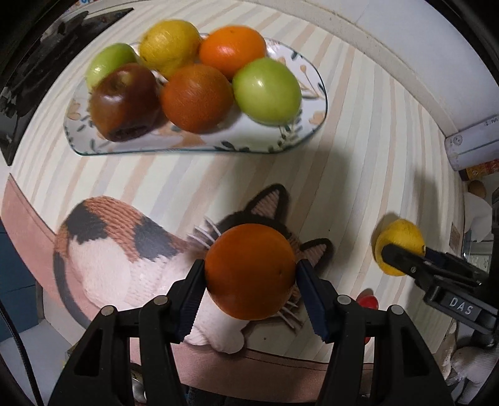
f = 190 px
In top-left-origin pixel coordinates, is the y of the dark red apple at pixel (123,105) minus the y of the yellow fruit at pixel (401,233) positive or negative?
negative
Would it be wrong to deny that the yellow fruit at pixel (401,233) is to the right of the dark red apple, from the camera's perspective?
yes
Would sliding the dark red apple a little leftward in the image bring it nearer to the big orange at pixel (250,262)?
no
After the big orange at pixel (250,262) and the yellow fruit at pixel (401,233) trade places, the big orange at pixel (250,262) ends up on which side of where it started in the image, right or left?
right
